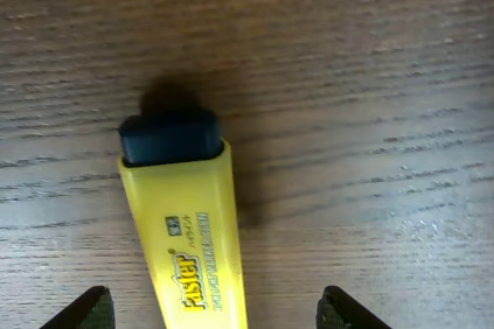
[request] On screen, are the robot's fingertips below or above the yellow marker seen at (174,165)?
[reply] below
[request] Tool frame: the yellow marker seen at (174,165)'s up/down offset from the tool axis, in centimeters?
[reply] 4 cm up
